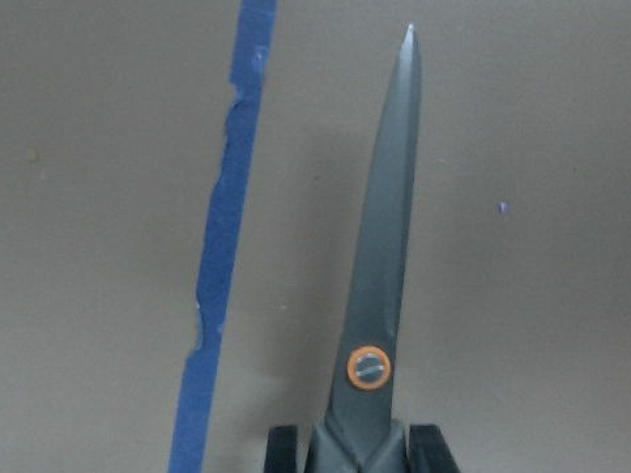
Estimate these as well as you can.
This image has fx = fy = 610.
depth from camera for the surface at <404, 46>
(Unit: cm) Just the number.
17.2
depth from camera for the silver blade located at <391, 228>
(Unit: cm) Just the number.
14.1
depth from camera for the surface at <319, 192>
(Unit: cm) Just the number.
17.9
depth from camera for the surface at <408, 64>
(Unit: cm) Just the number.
16.1
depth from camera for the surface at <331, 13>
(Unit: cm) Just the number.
17.5
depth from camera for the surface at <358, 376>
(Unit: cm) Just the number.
14.1
